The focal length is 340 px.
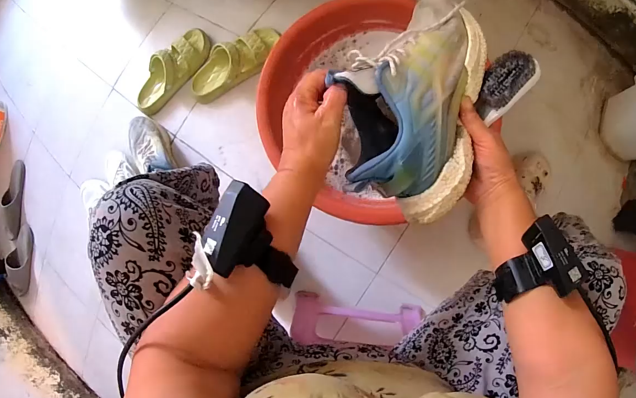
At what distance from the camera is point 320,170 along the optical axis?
31.3 cm

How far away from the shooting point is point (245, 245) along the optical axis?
26.1cm

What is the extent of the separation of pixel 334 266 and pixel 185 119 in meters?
0.52

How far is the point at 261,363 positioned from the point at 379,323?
38.3cm

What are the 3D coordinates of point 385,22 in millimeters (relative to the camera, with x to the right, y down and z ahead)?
(134, -381, 652)

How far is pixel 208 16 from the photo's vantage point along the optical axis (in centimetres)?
78.0

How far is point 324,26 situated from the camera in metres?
0.60

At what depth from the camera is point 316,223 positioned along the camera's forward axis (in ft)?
2.39

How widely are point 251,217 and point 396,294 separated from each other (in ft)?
1.89

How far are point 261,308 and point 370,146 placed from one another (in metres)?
0.21

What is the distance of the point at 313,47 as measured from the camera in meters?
0.65

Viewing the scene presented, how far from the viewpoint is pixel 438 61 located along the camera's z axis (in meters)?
0.32

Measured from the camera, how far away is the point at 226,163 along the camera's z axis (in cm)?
79.3

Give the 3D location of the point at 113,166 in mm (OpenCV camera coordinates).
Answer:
(-538, -83, 763)

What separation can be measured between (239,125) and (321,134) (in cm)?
53.8

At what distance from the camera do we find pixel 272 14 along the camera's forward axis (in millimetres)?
786

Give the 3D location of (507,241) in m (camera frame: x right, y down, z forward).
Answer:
(0.184, 0.042, 0.294)
